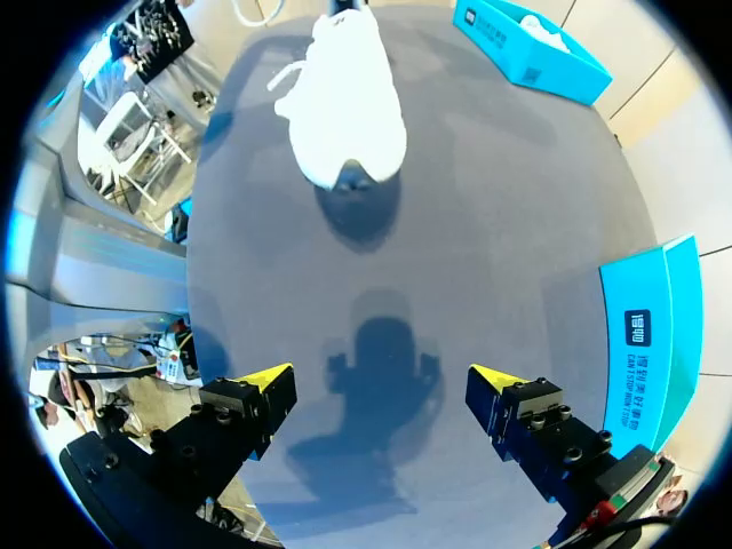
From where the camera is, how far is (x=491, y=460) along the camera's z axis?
0.802 ft

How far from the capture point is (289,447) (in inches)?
9.87

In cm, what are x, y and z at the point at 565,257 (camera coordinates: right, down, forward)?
(26.9, -3.4, 27.8)

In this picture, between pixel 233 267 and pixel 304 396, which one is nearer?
pixel 304 396

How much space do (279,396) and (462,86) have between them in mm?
511

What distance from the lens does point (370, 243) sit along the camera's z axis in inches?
11.15

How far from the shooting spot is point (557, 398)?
6.1cm

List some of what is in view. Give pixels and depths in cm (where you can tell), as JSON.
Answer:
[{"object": "table", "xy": [492, 206], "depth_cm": 28.8}, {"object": "shoe", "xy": [344, 114]}, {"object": "shoebox", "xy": [646, 344]}]

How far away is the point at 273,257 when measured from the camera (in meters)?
0.28

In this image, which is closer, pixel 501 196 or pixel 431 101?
pixel 501 196

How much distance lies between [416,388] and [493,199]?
10.35 inches

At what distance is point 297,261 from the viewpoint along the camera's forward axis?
0.922 ft

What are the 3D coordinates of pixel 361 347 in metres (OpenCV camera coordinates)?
(-0.023, 0.076, 0.268)

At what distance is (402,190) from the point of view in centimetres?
29.1

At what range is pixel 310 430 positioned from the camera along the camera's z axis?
0.26 meters

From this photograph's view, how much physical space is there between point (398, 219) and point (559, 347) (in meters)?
0.29

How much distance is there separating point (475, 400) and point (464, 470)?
0.27m

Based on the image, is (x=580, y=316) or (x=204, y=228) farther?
(x=204, y=228)
